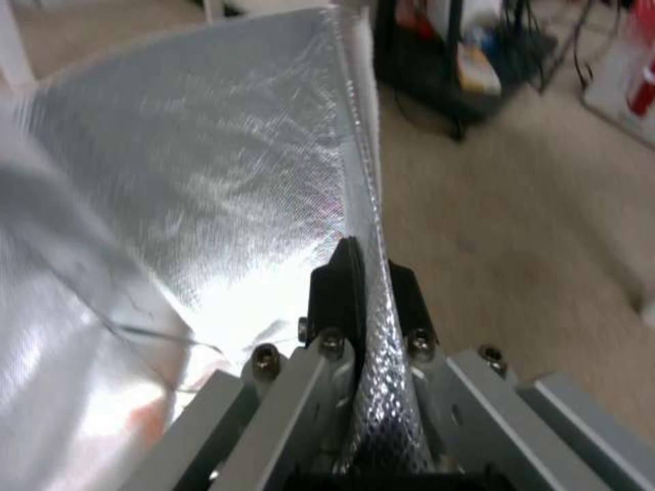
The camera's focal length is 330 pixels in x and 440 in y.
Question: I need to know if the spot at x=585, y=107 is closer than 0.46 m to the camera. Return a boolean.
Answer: False

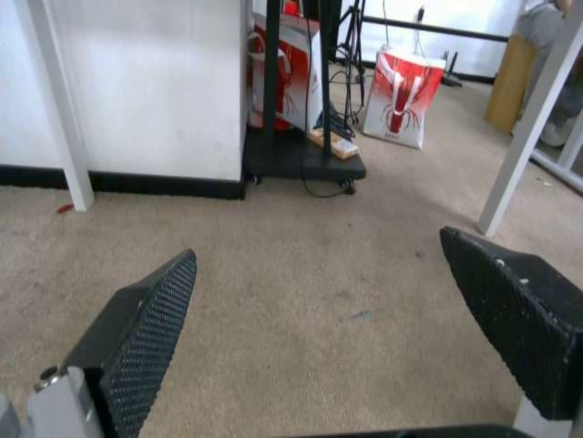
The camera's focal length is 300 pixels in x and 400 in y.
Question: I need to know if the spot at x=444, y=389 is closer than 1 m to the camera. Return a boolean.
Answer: True

